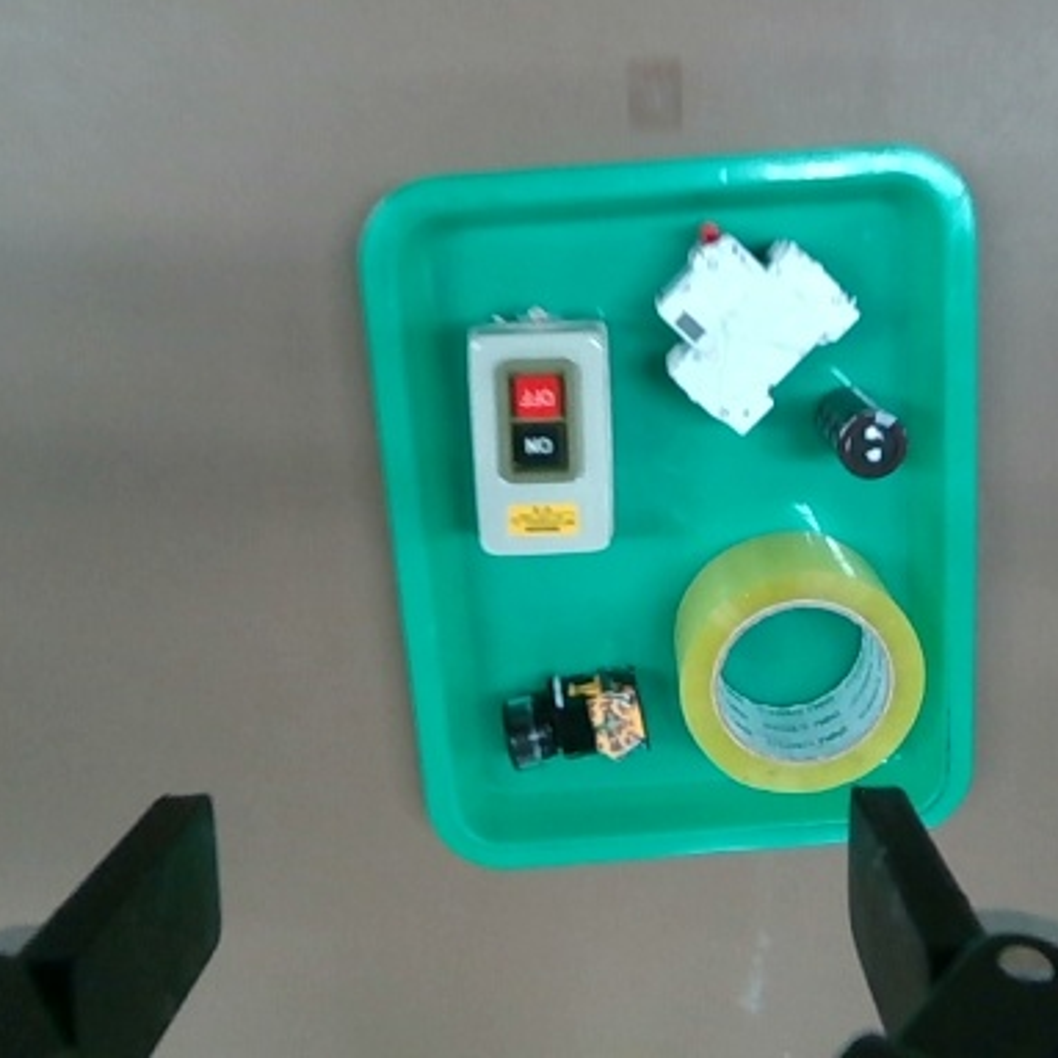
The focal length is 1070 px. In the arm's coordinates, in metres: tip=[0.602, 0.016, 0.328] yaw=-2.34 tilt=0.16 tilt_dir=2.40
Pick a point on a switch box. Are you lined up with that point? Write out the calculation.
Switch box: at (537, 374)
Where the gripper would land: (576, 388)
Offset right in the image ≈ -0.017 m
Offset up in the image ≈ 0.006 m
Image right, in the arm's axes = (cos(yaw), sin(yaw)) = (cos(-2.34), sin(-2.34)) = (-0.696, -0.718)
Image up, in the arm's axes = (-sin(yaw), cos(yaw)) = (0.718, -0.696)
Move = offset right × image right + offset up × image up = -0.017 × (-0.696, -0.718) + 0.006 × (0.718, -0.696) = (0.016, 0.008) m
Target = tip + move = (0.602, 0.016) + (0.016, 0.008) = (0.618, 0.024) m
Length of the move = √(0.016² + 0.008²) = 0.018 m
Lined up (within 0.02 m)? 0.018 < 0.02, so yes
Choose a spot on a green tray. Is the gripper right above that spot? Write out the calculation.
Green tray: at (465, 249)
Where the gripper would land: (576, 388)
Offset right in the image ≈ -0.049 m
Offset up in the image ≈ 0.052 m
Image right, in the arm's axes = (cos(yaw), sin(yaw)) = (cos(-2.34), sin(-2.34)) = (-0.696, -0.718)
Image up, in the arm's axes = (-sin(yaw), cos(yaw)) = (0.718, -0.696)
Move = offset right × image right + offset up × image up = -0.049 × (-0.696, -0.718) + 0.052 × (0.718, -0.696) = (0.071, -0.001) m
Target = tip + move = (0.602, 0.016) + (0.071, -0.001) = (0.673, 0.015) m
Length of the move = √(0.071² + (-0.001)²) = 0.071 m
Lined up (within 0.02 m)? 0.071 ≥ 0.02, so no
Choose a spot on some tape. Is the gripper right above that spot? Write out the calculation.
Tape: at (821, 741)
Where the gripper would land: (576, 388)
Offset right in the image ≈ 0.110 m
Offset up in the image ≈ -0.176 m
Image right, in the arm's axes = (cos(yaw), sin(yaw)) = (cos(-2.34), sin(-2.34)) = (-0.696, -0.718)
Image up, in the arm's axes = (-sin(yaw), cos(yaw)) = (0.718, -0.696)
Move = offset right × image right + offset up × image up = 0.110 × (-0.696, -0.718) + (-0.176) × (0.718, -0.696) = (-0.203, 0.044) m
Target = tip + move = (0.602, 0.016) + (-0.203, 0.044) = (0.399, 0.060) m
Length of the move = √((-0.203)² + 0.044²) = 0.208 m
Lined up (within 0.02 m)? 0.208 ≥ 0.02, so no
